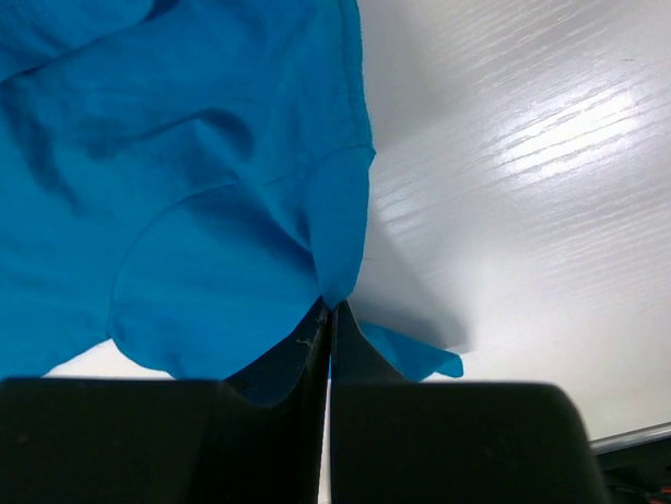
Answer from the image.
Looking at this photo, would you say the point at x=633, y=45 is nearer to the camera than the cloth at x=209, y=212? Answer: Yes.
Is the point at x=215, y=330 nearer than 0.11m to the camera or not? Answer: No.
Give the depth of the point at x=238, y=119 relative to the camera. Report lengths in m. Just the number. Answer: 0.174
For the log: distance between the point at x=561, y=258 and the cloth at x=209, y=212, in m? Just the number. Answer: 0.167
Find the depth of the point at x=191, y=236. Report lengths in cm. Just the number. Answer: 20.2
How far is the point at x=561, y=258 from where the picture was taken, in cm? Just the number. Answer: 20.3
